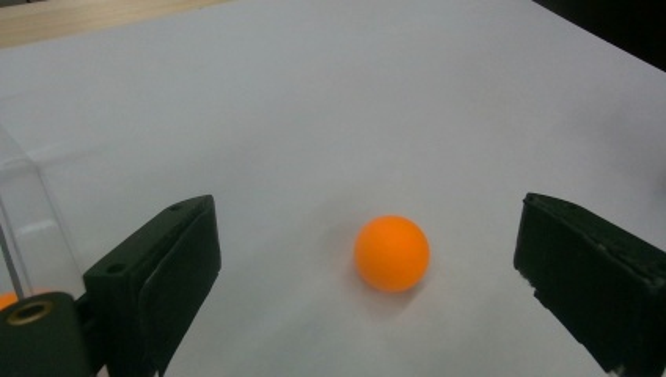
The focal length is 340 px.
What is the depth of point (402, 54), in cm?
33.1
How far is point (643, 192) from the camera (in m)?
0.27
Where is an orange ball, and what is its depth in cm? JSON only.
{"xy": [391, 253], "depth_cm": 16.7}
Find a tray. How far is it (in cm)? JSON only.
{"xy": [25, 212], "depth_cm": 18.4}
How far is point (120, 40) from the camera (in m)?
0.28
